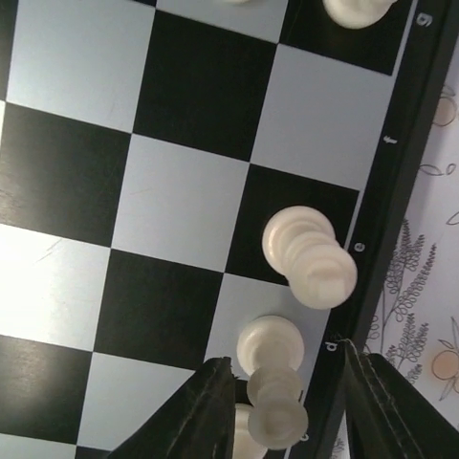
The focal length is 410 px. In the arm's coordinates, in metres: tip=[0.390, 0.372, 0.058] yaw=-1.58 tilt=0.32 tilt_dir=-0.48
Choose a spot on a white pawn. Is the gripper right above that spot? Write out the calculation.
White pawn: pixel (307, 257)
Going straight down, the gripper lands at: (298, 379)
Error right in the picture ≈ 0.001 m
Error up in the picture ≈ 0.032 m
Picture right, in the arm's axes = (cos(yaw), sin(yaw)) = (cos(-1.58), sin(-1.58)) = (-0.009, -1.000)
Picture up, in the arm's axes = (-sin(yaw), cos(yaw)) = (1.000, -0.009)
Move = error right × picture right + error up × picture up = 0.001 × (-0.009, -1.000) + 0.032 × (1.000, -0.009) = (0.032, -0.001) m
New position = tip + move = (0.390, 0.372) + (0.032, -0.001) = (0.422, 0.371) m
Length of the move = √(0.032² + (-0.001)²) = 0.032 m
Lined up (within 0.02 m)? 0.032 ≥ 0.02, so no
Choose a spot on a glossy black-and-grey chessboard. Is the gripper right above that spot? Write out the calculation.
Glossy black-and-grey chessboard: pixel (110, 128)
Going straight down, the gripper lands at: (298, 379)
Error right in the picture ≈ -0.046 m
Error up in the picture ≈ 0.060 m
Picture right, in the arm's axes = (cos(yaw), sin(yaw)) = (cos(-1.58), sin(-1.58)) = (-0.009, -1.000)
Picture up, in the arm's axes = (-sin(yaw), cos(yaw)) = (1.000, -0.009)
Move = error right × picture right + error up × picture up = -0.046 × (-0.009, -1.000) + 0.060 × (1.000, -0.009) = (0.060, 0.045) m
New position = tip + move = (0.390, 0.372) + (0.060, 0.045) = (0.450, 0.417) m
Length of the move = √(0.060² + 0.045²) = 0.075 m
Lined up (within 0.02 m)? 0.075 ≥ 0.02, so no
